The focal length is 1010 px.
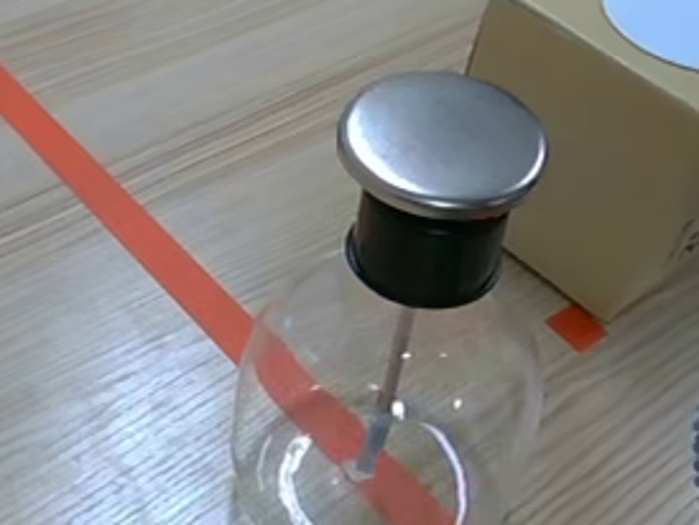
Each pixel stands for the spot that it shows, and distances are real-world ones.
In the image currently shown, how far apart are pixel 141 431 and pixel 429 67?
263mm

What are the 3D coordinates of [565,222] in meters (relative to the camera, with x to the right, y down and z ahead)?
(0.084, -0.015, 0.414)

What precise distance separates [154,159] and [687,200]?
8.76 inches

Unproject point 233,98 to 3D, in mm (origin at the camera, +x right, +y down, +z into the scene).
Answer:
(-57, -79, 490)

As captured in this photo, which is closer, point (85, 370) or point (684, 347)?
point (85, 370)

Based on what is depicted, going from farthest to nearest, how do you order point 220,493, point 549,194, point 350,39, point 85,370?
point 350,39 → point 549,194 → point 85,370 → point 220,493

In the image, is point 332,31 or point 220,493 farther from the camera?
point 332,31

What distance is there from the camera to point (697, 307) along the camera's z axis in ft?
1.424

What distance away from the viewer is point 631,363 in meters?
0.407

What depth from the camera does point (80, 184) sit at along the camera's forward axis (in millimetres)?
436

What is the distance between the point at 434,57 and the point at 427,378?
0.295m

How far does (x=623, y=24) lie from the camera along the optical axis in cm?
37.9

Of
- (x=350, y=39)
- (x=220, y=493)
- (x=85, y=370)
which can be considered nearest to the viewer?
(x=220, y=493)

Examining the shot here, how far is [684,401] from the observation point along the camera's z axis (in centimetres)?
39.7

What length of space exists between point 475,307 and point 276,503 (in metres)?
0.093

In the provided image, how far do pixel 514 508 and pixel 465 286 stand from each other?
127 mm

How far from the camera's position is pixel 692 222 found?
0.409 metres

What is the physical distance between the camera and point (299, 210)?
442 millimetres

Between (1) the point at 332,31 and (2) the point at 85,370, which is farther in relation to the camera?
(1) the point at 332,31

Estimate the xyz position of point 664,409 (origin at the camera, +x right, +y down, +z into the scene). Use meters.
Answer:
(0.118, 0.056, 0.393)

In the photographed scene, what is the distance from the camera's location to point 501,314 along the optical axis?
0.281 meters

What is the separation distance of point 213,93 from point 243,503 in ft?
0.748

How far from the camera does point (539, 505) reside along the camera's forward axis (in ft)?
1.162
